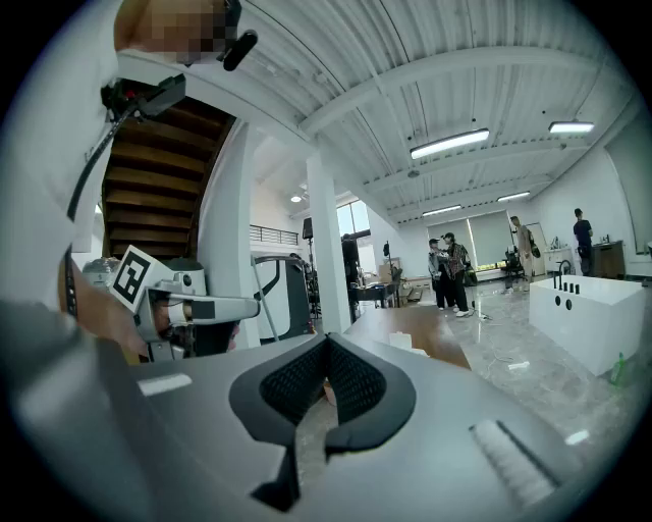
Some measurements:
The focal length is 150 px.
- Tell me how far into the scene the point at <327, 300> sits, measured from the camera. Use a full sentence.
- The z-distance from the camera to the point at <327, 300> is 1.6 meters.
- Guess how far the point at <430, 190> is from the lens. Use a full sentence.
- The photo places the point at <430, 190> at a depth of 3.3 meters.
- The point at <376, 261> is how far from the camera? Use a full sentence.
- Looking through the camera, the point at <376, 261> is about 6.6 meters away.
